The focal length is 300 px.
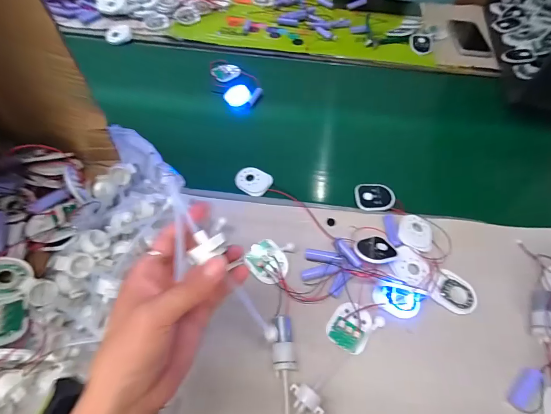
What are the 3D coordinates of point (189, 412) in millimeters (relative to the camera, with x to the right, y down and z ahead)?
(-92, 222, 325)

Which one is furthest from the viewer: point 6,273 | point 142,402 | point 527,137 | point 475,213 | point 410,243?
point 475,213

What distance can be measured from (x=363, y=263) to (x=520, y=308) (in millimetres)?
210

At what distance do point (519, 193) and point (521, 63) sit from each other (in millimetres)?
289

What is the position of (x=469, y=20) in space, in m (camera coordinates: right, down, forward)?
(0.533, -0.511, 0.827)

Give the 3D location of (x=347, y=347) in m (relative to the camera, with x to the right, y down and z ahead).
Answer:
(0.086, 0.167, 0.360)

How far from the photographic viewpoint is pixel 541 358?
364 millimetres

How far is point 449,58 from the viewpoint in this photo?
0.726 meters

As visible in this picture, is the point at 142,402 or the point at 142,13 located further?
the point at 142,13

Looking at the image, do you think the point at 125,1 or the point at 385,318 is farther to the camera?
the point at 125,1

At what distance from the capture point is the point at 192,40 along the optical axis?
2.429 ft

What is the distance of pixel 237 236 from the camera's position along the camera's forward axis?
428 millimetres

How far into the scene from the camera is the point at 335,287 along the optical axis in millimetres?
397

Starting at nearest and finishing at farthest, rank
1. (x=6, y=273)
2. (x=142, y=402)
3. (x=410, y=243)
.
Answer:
1. (x=142, y=402)
2. (x=6, y=273)
3. (x=410, y=243)

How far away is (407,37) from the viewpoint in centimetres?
74.8

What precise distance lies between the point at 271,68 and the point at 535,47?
60.6cm

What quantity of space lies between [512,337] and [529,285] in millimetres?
77

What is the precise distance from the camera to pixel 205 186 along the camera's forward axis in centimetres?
66.5

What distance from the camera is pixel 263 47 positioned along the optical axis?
73.5cm

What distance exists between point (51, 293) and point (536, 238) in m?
0.648

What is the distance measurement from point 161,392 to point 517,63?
90.8 centimetres

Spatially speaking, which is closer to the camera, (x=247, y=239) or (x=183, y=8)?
(x=247, y=239)

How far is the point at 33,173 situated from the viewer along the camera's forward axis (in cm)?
38.3
